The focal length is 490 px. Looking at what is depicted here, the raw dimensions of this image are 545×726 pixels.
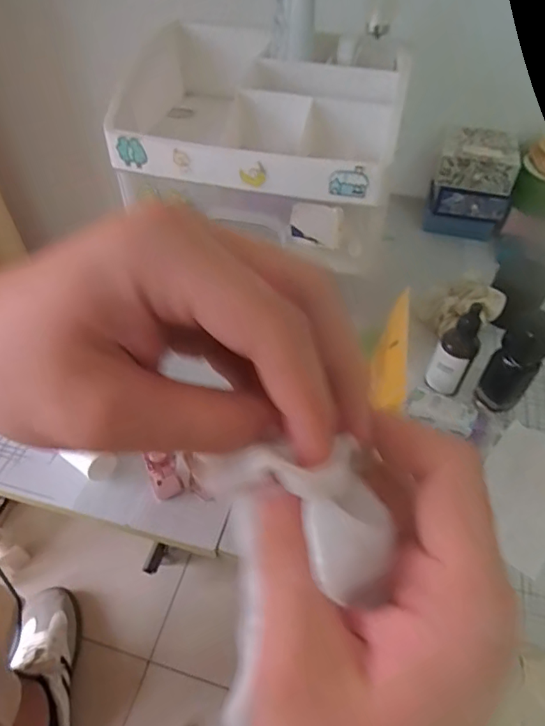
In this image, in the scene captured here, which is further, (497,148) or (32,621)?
(32,621)

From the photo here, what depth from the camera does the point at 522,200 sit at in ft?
2.152

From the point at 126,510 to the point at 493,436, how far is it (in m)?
0.345

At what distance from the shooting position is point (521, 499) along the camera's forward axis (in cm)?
43.1

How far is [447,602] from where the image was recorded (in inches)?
5.48

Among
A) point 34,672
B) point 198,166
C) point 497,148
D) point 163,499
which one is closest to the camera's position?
point 198,166

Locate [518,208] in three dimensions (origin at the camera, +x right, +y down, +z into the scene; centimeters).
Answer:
(33.5, -21.0, 66.7)

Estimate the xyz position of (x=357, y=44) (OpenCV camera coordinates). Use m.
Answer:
(0.073, -0.272, 0.419)

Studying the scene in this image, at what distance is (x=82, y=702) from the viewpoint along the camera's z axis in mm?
800

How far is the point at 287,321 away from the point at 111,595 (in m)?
0.908

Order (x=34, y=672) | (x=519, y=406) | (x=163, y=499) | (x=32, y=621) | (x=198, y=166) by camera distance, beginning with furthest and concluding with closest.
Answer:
(x=32, y=621) > (x=34, y=672) > (x=519, y=406) > (x=163, y=499) > (x=198, y=166)

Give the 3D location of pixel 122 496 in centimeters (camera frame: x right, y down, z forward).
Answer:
(-13.1, 11.7, 43.1)

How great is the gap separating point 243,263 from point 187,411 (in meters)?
0.046

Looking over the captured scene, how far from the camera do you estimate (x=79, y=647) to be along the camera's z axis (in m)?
0.845

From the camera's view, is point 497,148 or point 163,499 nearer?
point 163,499

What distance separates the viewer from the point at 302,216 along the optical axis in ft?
1.352

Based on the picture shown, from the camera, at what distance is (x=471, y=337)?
0.458 meters

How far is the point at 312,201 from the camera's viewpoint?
0.386m

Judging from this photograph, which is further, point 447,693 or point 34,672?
point 34,672

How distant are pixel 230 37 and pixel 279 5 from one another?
0.083 metres

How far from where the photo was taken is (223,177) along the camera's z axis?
1.265ft

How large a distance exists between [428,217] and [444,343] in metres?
0.310

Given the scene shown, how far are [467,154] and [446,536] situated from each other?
612mm
